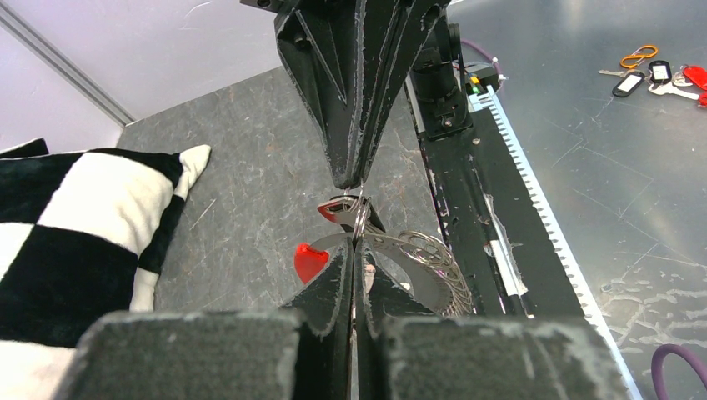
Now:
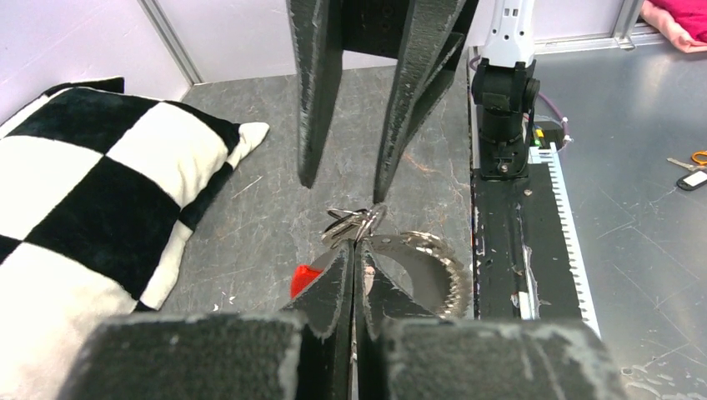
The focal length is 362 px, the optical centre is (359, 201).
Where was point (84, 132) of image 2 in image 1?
[6, 206]
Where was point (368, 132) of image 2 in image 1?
[310, 125]
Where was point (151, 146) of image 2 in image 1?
[85, 200]
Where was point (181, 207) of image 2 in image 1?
[137, 253]
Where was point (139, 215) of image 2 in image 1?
[92, 275]
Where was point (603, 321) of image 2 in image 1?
[575, 247]
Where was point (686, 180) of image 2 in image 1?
[620, 87]
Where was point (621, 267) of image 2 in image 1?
[580, 189]
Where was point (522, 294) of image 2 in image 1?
[493, 242]
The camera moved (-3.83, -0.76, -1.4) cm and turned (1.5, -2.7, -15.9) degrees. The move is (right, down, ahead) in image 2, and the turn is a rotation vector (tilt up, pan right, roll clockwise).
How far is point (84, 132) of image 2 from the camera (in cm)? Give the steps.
Same point in image 1: (6, 206)
Lens distortion: small
With the camera's turn undone = (6, 206) rotated by (-1.5, 2.7, 15.9) degrees = (49, 125)
Shift in x = 49 - 84 = -35 px
Pixels from centre = 49 - 359 = -310 px
Depth = (focal length * move right - pixels from centre * move ahead) / shift = (362 * (-3.83) - (-310) * (-1.4)) / (-35) = (-1386.46 - 434) / (-35) = -1820.46 / (-35) = 52.0 cm
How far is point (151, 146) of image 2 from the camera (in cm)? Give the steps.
Same point in image 1: (85, 200)
Lens distortion: small
With the camera's turn undone = (85, 200) rotated by (-1.5, 2.7, 15.9) degrees = (120, 139)
Shift in x = 120 - 151 = -31 px
Pixels from centre = 120 - 359 = -239 px
Depth = (focal length * move right - pixels from centre * move ahead) / shift = (362 * (-3.83) - (-239) * (-1.4)) / (-31) = (-1386.46 - 334.6) / (-31) = -1721.06 / (-31) = 55.5 cm
